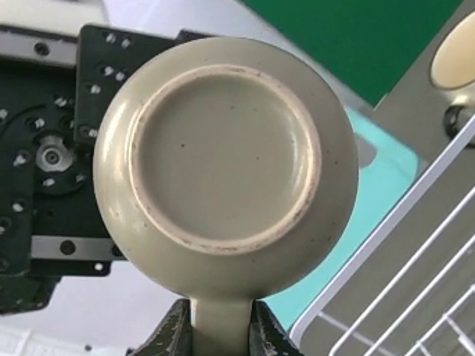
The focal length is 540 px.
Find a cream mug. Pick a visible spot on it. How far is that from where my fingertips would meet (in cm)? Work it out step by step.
Where the fingertips would meet: at (224, 311), depth ≈ 14.9 cm
Cream mug: at (227, 155), depth ≈ 11.3 cm
Ahead = object depth − fingertip depth = 11.3 − 14.9 = -3.6 cm
Right of the fingertips ≈ 0.2 cm
Down from the fingertips ≈ -3.7 cm
Total distance = √(ahead² + right² + down²) = √((-3.6)² + 0.2² + (-3.7)²) = 5.2 cm
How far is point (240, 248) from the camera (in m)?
0.11
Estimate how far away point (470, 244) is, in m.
0.42
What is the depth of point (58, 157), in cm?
21.3
